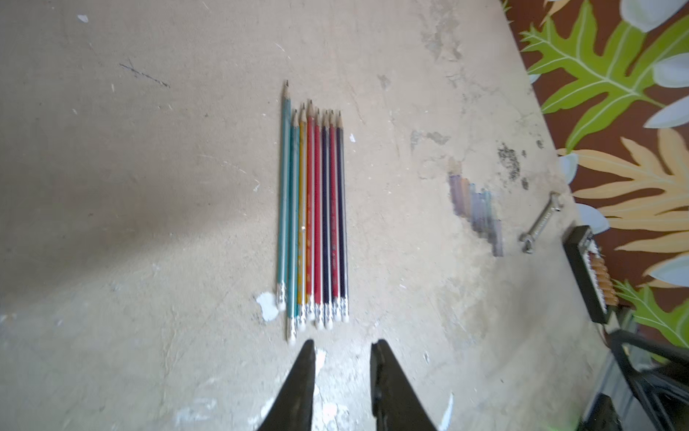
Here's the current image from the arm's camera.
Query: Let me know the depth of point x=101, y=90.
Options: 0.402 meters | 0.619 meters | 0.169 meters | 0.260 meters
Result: 0.169 meters
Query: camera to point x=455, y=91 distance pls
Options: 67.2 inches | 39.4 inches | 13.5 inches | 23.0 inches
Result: 13.5 inches
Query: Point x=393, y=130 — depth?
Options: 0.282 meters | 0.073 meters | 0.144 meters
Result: 0.282 meters
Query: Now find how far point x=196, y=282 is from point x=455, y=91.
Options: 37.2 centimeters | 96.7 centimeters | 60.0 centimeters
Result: 37.2 centimeters
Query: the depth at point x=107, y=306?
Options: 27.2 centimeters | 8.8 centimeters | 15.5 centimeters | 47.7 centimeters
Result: 15.5 centimeters
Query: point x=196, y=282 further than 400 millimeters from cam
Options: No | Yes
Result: No
